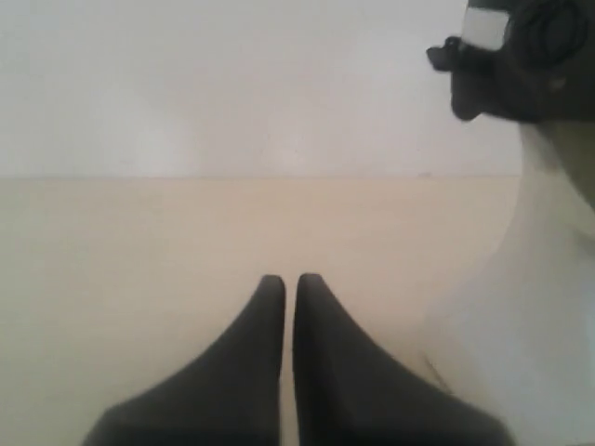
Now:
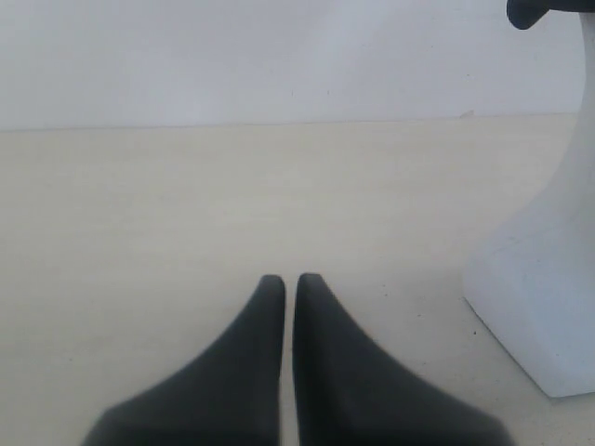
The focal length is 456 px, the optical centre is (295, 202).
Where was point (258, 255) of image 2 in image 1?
[224, 313]
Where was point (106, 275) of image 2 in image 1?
[68, 334]
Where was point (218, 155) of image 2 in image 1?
[187, 209]
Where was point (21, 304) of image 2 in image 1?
out of view
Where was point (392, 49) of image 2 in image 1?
[357, 113]
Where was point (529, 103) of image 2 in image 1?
[483, 165]
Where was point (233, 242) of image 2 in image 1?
[199, 300]
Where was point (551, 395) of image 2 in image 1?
out of view
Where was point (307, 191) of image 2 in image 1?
[274, 248]
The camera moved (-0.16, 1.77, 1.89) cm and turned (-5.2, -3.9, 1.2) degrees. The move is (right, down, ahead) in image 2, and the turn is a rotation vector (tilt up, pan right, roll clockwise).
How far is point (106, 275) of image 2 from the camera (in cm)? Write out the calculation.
Same point in image 1: (68, 334)
Lens distortion: small
Corrected for the turn = (68, 334) rotated by (5.2, 3.9, -1.2) degrees = (112, 291)
Parallax in y = 291 - 275 = 16 px
Pixels from centre = 291 - 202 = 89 px
Depth = (focal length * move down - pixels from centre * move ahead) / parallax = (456 * 1.77 - 89 * 1.89) / 16 = (807.12 - 168.21) / 16 = 638.91 / 16 = 39.9 cm
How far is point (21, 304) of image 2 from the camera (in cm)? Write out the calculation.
Same point in image 1: out of view, so can't triangulate
Depth by eye ≈ 37.7 cm
